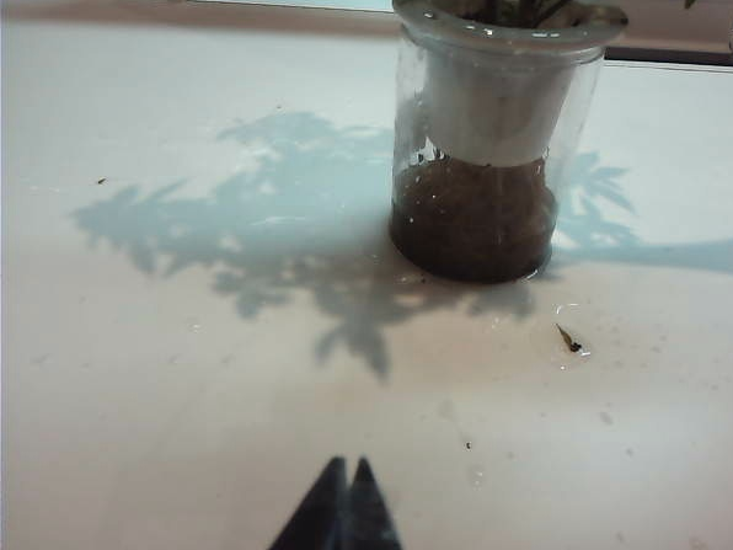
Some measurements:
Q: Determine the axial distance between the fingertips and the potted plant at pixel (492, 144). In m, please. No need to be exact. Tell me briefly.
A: Estimated 0.20 meters.
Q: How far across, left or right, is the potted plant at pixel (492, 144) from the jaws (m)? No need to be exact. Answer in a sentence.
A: My estimate is 0.05 meters to the right.
